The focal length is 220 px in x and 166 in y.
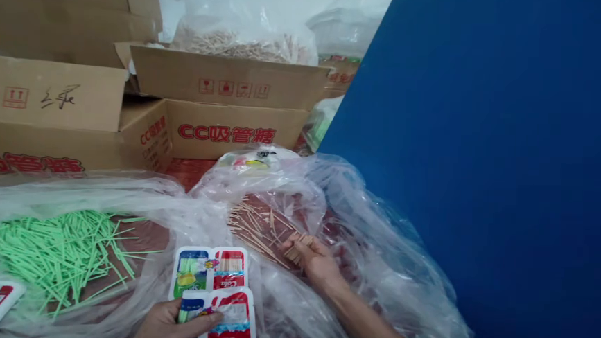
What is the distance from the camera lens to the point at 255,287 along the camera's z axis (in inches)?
13.36

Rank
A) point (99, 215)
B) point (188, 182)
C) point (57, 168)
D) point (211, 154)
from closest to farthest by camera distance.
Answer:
point (57, 168) < point (99, 215) < point (188, 182) < point (211, 154)

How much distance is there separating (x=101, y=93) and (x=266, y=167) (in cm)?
42.4

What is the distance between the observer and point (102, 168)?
1.125ft

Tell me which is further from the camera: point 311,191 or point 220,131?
point 220,131

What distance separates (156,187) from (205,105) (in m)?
0.34

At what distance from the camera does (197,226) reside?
361mm

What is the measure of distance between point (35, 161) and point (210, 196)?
13.91 inches

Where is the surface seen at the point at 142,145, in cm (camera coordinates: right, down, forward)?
(-32.3, -7.1, 39.3)

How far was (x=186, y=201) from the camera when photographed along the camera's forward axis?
1.219 ft

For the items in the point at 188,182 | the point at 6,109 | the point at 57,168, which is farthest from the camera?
the point at 188,182

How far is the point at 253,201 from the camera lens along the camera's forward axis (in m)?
0.58

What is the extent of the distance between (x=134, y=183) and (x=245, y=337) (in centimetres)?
37.3

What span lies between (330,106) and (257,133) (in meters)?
0.24

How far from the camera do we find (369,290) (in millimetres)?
412

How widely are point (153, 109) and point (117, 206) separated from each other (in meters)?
0.32

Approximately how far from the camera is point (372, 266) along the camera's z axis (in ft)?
1.40

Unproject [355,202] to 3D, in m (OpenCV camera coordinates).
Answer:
(0.104, 0.090, 0.473)

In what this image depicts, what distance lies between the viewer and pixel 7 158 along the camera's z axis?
284mm

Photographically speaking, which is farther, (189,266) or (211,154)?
(211,154)

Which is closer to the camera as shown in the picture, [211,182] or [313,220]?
[211,182]

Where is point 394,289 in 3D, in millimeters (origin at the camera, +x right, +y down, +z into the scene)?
(148, 261, 387)

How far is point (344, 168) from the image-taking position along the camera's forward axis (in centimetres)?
53.3
